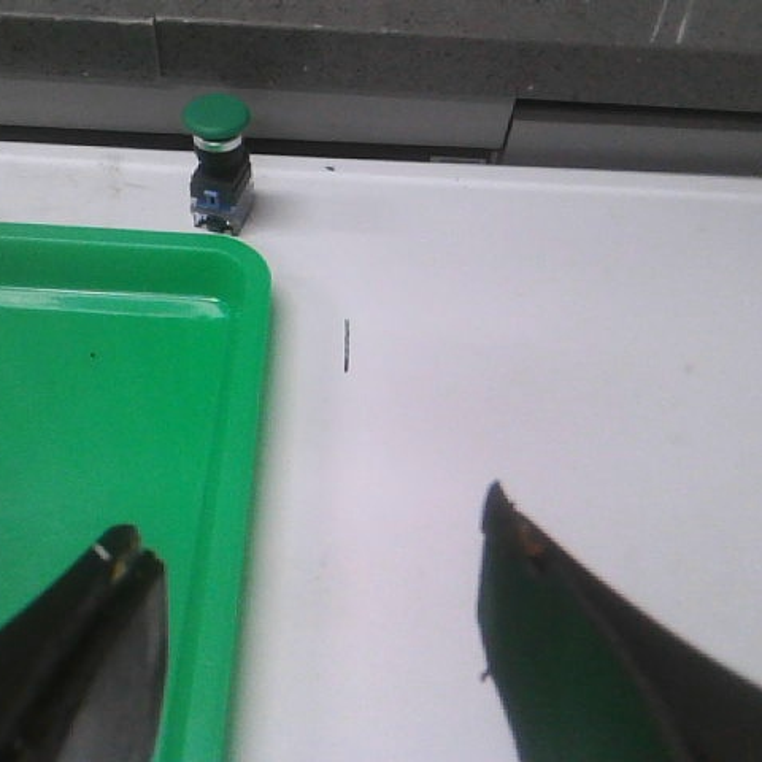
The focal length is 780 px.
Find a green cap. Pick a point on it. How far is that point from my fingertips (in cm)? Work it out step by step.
Where the fingertips would meet: pixel (321, 577), depth ≈ 11.7 cm
Green cap: pixel (216, 115), depth ≈ 43.9 cm
Forward = object depth − fingertip depth = 43.9 − 11.7 = 32.2 cm
Right of the fingertips ≈ -5.1 cm
Down from the fingertips ≈ -17.1 cm
Straight-line distance = √(forward² + right² + down²) = √(32.2² + (-5.1)² + (-17.1)²) = 36.8 cm
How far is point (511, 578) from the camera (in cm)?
9.7
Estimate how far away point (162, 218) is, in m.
0.494
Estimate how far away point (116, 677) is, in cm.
9.2
